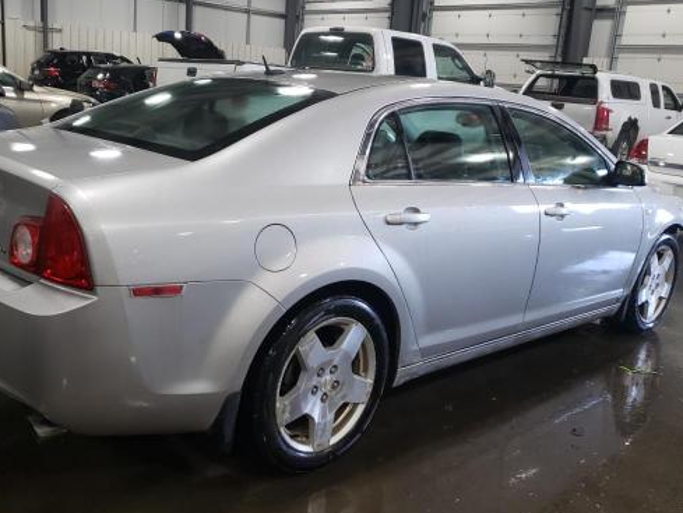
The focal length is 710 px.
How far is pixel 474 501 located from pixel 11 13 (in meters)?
18.6

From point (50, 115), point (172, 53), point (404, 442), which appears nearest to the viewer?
point (404, 442)

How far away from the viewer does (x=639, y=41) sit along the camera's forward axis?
52.0 feet

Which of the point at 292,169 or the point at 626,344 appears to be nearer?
the point at 292,169

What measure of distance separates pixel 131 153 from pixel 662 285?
3.71 meters

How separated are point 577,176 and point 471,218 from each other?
3.49ft

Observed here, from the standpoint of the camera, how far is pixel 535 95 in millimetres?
12649

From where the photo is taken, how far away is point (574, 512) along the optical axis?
267 centimetres

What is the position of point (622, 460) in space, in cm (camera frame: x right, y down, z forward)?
(120, 87, 309)

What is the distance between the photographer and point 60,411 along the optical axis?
211cm

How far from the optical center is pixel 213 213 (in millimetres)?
2234

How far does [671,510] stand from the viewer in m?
2.75

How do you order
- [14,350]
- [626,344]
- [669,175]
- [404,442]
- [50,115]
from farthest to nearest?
[50,115] > [669,175] > [626,344] > [404,442] > [14,350]

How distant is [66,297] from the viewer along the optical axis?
6.76 feet

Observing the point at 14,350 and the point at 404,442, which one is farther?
the point at 404,442

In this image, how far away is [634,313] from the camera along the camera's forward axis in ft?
14.8

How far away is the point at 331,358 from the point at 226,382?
488 millimetres

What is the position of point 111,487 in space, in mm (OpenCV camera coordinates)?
(-828, 828, 2510)

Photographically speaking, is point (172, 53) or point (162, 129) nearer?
point (162, 129)

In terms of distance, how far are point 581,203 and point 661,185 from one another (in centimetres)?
419

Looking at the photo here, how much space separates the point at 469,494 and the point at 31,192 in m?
1.90

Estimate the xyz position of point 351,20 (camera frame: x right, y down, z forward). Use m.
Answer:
(0.29, -7.16, 21.50)

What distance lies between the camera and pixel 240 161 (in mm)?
2421
